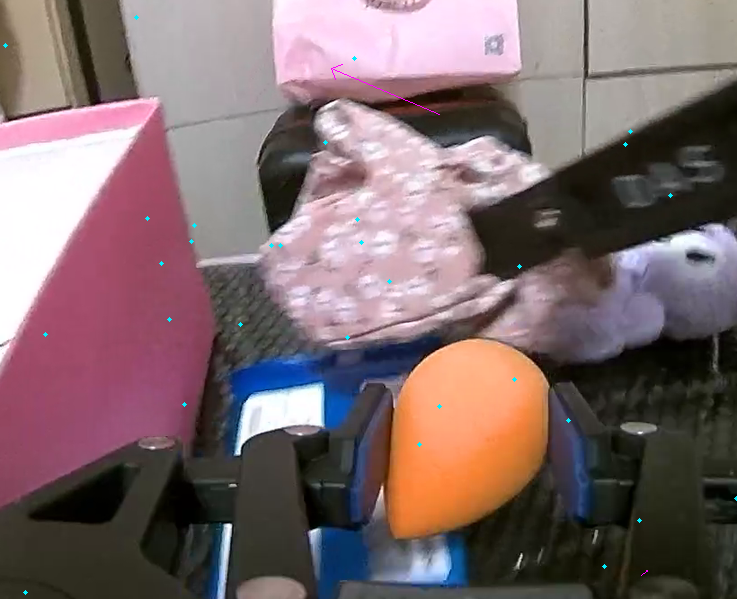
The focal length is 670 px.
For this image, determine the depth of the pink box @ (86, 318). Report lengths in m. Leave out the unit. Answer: 0.167
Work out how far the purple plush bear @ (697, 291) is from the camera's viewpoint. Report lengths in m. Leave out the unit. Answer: 0.236
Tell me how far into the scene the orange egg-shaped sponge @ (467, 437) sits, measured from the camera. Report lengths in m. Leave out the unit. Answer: 0.129
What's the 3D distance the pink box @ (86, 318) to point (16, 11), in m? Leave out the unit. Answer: 1.078
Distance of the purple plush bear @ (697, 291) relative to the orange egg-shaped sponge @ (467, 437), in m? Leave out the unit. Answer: 0.153
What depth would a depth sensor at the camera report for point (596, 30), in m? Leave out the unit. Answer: 0.943
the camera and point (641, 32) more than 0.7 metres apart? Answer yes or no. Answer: Yes.
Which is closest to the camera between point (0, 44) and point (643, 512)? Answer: point (643, 512)
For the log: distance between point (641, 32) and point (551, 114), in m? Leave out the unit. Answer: 0.203
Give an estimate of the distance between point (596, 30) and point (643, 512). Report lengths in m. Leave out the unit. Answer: 1.022
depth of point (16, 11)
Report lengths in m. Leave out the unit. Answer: 0.963
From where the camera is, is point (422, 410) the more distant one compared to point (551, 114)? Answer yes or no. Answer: No.
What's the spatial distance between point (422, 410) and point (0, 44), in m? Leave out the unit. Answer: 1.184
